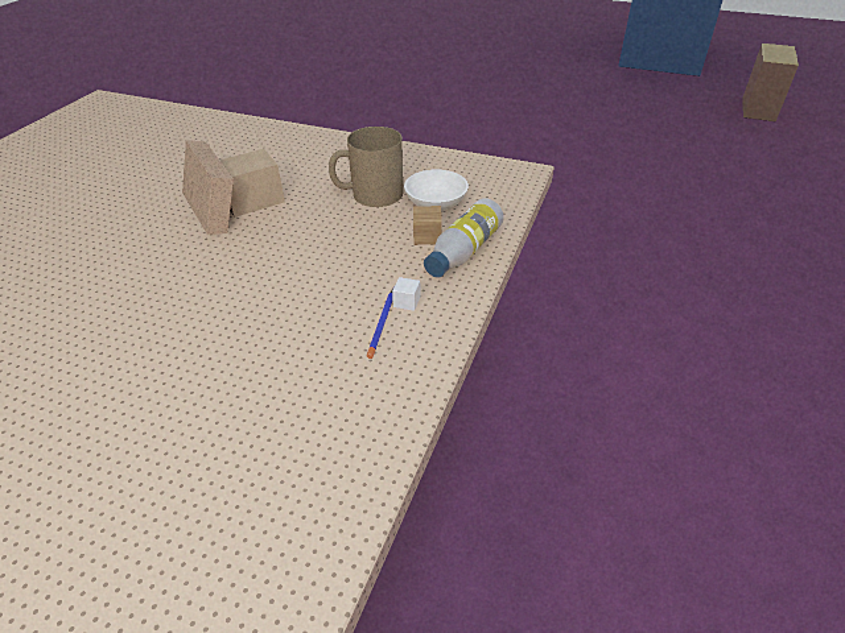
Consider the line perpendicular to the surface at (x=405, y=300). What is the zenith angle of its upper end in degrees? roughly 89 deg
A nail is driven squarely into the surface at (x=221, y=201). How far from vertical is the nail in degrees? roughly 90 deg
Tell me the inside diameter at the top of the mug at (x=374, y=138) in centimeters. roughly 7.4 cm
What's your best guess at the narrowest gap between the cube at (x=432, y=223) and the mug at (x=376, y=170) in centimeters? roughly 7.1 cm
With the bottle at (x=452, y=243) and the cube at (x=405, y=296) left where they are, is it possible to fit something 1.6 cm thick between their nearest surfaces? yes
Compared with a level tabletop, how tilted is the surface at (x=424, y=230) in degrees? roughly 90 deg
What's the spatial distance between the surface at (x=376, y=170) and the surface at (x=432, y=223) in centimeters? roughly 12.3 cm
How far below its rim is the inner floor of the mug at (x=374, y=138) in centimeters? roughly 8.6 cm
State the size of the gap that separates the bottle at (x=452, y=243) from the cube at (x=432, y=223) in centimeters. roughly 1.0 cm
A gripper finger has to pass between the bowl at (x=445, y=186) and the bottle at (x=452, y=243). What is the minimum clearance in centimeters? roughly 2.8 cm
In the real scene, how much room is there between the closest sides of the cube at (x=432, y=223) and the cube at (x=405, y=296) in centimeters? roughly 10.2 cm
